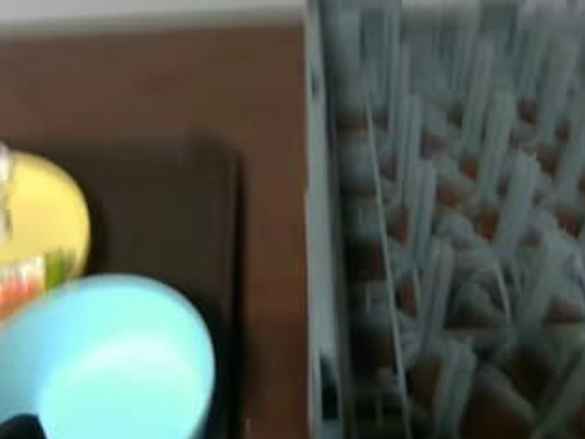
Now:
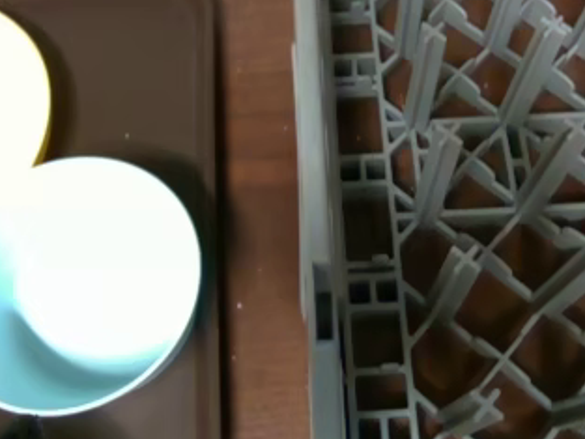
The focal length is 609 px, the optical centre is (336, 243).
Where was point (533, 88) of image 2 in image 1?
[519, 222]
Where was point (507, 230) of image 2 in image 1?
[504, 349]
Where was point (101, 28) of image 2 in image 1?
[139, 181]
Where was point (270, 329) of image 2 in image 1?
out of view
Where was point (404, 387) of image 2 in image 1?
out of view
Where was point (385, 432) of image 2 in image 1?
out of view
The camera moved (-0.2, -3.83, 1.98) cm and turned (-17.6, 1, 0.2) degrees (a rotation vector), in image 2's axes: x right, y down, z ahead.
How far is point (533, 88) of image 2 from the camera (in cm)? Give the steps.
Same point in image 1: (519, 222)
Lens distortion: small
Corrected for the turn = (519, 222) rotated by (17.6, -1, -0.2) degrees = (518, 26)
Shift in y = 26 - 88 = -62 px
Pixels from centre = 26 - 243 = -217 px
Depth = (focal length * move down - pixels from centre * move ahead) / shift = (609 * (-3.83) - (-217) * 1.98) / (-62) = (-2332.47 - (-429.66)) / (-62) = -1902.81 / (-62) = 30.7 cm
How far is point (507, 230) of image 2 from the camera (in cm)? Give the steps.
Same point in image 1: (504, 349)
Lens distortion: small
Corrected for the turn = (504, 349) rotated by (17.6, -1, -0.2) degrees = (492, 160)
Shift in y = 160 - 230 = -70 px
Pixels from centre = 160 - 243 = -83 px
Depth = (focal length * move down - pixels from centre * move ahead) / shift = (609 * (-3.83) - (-83) * 1.98) / (-70) = (-2332.47 - (-164.34)) / (-70) = -2168.13 / (-70) = 31.0 cm
